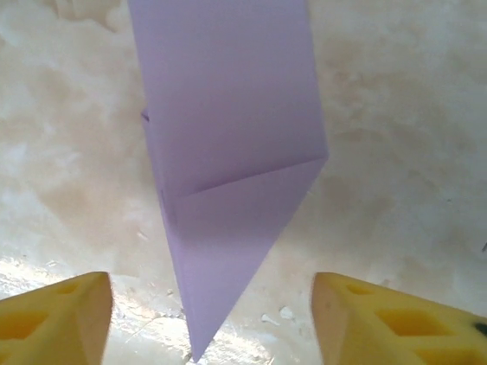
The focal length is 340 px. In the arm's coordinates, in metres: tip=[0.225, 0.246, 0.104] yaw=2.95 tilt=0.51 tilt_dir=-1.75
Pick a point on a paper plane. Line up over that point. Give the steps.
Paper plane: pixel (227, 158)
Going straight down, the gripper lands at: (213, 235)
Gap right in the image ~ 0.009 m
Gap up in the image ~ 0.043 m
Image right, in the arm's axes = (cos(yaw), sin(yaw)) = (cos(2.95), sin(2.95)) = (-0.982, 0.190)
Image up, in the arm's axes = (-sin(yaw), cos(yaw)) = (-0.190, -0.982)
Move = gap right * image right + gap up * image up = 0.009 * (-0.982, 0.190) + 0.043 * (-0.190, -0.982) = (-0.017, -0.041) m
New position = tip + move = (0.225, 0.246) + (-0.017, -0.041) = (0.208, 0.205) m
Length of the move = sqrt((-0.017)**2 + (-0.041)**2) = 0.044 m
Lined up already (within 0.02 m)? 0.044 >= 0.02, so no
